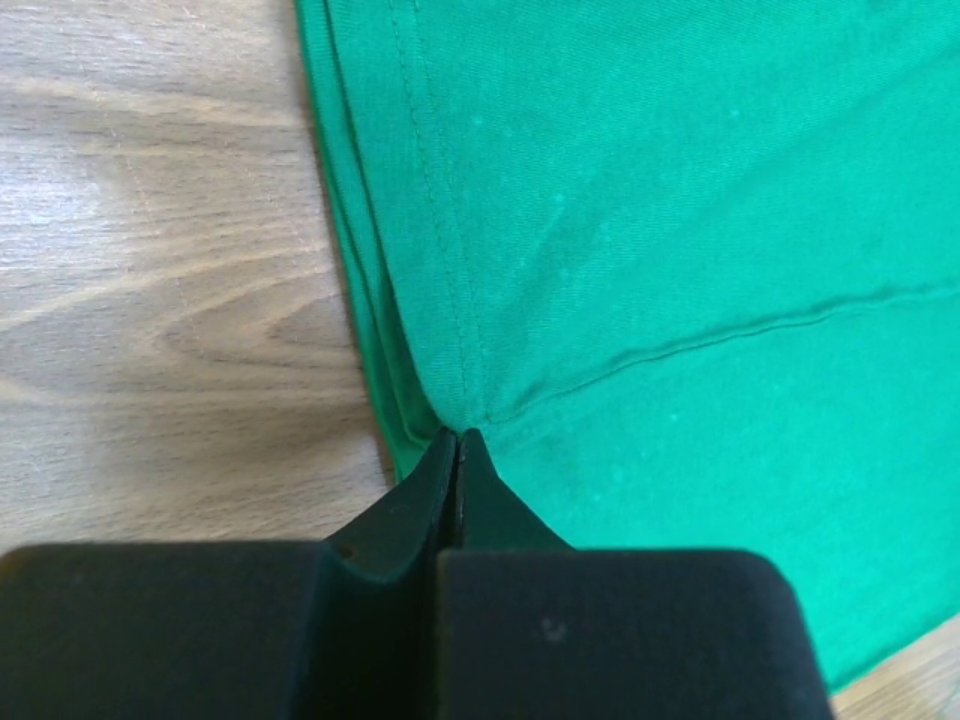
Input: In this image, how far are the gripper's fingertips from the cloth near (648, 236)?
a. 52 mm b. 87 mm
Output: b
